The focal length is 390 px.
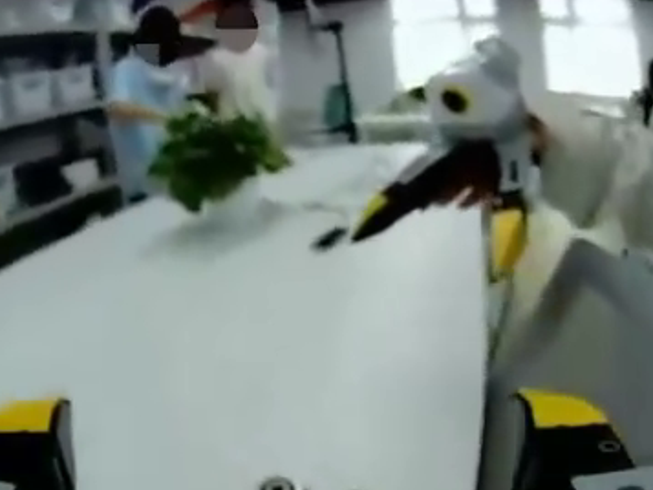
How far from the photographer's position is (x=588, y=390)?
0.266 metres

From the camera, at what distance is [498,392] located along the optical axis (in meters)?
0.405

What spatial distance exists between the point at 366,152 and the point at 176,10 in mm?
2953

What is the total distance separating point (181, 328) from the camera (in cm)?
57.2

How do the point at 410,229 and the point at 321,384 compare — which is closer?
the point at 321,384

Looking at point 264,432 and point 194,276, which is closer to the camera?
point 264,432

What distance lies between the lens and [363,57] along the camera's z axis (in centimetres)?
464.9

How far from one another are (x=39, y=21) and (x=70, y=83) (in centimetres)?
49.6

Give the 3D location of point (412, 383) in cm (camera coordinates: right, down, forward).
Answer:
(10.2, 16.1, 42.9)

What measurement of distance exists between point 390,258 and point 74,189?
2.287m

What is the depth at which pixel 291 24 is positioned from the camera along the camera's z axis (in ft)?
15.131

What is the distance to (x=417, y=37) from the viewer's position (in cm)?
431.6

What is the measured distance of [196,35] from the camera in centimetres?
296.6

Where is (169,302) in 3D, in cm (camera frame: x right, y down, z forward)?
(-27.7, 10.5, 64.7)

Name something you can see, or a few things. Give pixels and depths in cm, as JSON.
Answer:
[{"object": "green plant", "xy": [213, 156], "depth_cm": 86.8}]

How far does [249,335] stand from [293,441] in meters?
0.214

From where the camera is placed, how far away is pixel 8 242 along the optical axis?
1952mm

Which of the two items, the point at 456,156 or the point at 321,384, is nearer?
the point at 456,156
